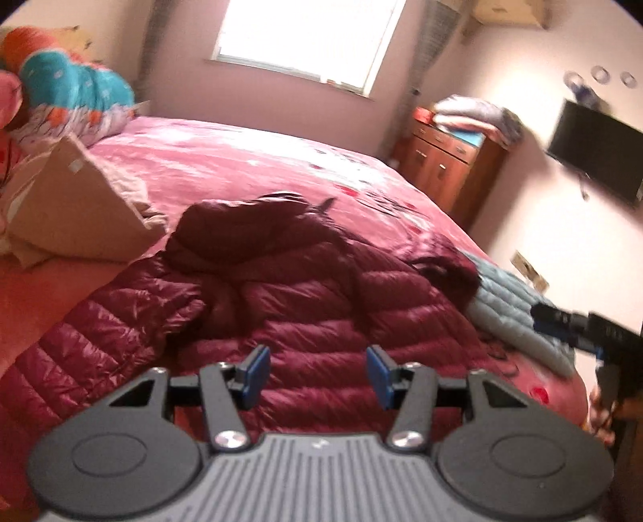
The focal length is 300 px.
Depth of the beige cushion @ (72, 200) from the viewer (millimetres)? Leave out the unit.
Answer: 288
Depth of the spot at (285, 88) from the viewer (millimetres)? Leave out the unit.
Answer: 2031
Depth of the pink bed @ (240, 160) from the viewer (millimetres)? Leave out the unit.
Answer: 866
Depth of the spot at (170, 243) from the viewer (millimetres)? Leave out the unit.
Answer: 389
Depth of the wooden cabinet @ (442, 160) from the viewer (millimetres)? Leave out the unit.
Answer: 1848
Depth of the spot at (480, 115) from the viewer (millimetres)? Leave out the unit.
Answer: 1439
